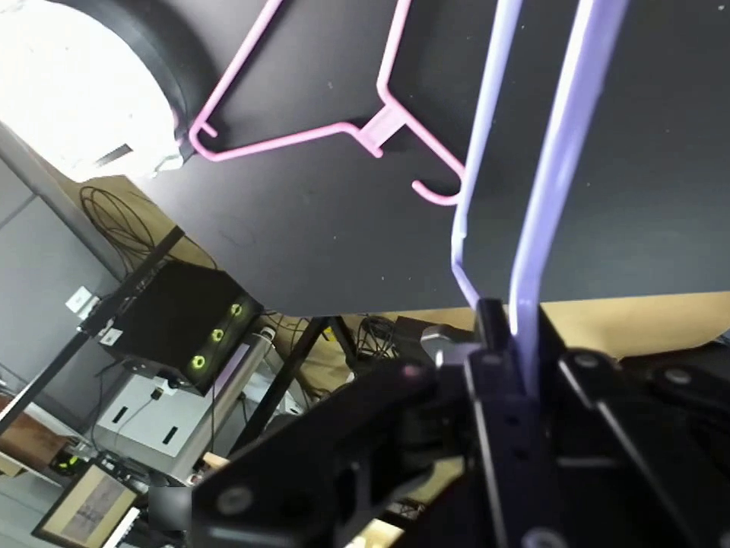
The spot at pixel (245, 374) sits 2.7 m from the camera.
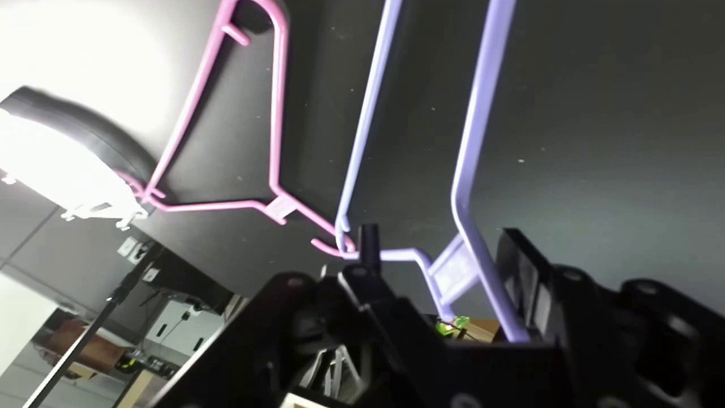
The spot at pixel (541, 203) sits 0.3 m from the camera.
